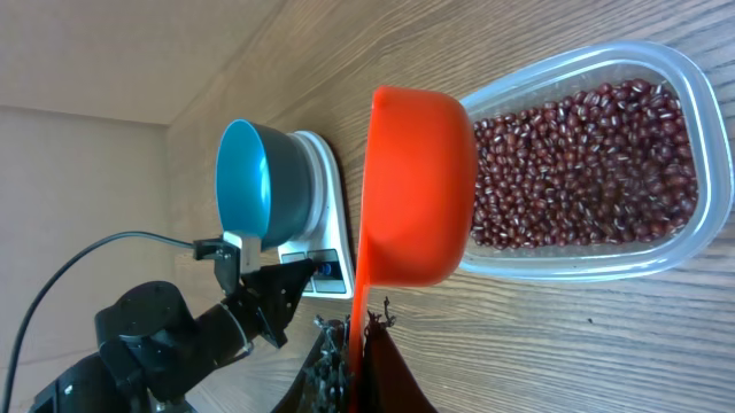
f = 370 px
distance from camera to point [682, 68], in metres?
It's about 0.168 m away.
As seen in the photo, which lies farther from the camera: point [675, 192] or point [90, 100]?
It would be point [90, 100].
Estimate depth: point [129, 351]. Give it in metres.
Roughly 0.320 m.
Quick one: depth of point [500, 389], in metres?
The camera is 0.311 m from point [500, 389].
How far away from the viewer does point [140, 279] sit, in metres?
Roughly 1.038 m.
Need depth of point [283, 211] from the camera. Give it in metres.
Somewhere near 0.403 m.
